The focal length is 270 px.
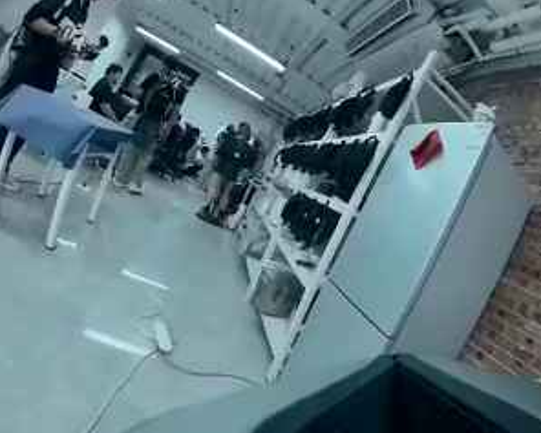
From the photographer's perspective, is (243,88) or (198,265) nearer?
(198,265)

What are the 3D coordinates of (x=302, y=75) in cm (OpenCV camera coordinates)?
(40.8, -236.0, 444.5)

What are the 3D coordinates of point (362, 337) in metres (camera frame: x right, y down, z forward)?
(0.308, 0.444, 0.916)

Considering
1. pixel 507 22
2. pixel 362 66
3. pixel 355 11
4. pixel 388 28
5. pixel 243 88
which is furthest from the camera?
pixel 243 88

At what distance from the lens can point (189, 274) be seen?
2.276 meters

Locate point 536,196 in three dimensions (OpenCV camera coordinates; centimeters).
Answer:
(125.0, -11.0, 90.9)

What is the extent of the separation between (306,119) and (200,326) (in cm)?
216.4

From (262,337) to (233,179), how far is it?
2.922m

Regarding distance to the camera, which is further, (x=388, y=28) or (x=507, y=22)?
(x=388, y=28)

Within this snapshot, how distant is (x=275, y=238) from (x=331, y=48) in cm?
266.6

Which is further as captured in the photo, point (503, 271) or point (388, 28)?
point (388, 28)

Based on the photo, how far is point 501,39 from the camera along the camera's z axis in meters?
1.222

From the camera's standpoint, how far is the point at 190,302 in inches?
74.81

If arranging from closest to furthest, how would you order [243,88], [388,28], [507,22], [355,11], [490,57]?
[507,22] < [490,57] < [388,28] < [355,11] < [243,88]

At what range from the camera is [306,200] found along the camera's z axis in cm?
186.6

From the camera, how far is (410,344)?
33.63 inches

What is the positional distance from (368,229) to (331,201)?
0.392m

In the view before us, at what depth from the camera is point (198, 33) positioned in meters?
4.994

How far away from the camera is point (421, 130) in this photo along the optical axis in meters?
1.051

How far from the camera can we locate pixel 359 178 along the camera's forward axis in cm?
130.9

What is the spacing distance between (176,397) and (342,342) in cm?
73.8

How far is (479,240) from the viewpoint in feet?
2.699

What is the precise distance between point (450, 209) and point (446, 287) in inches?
12.11
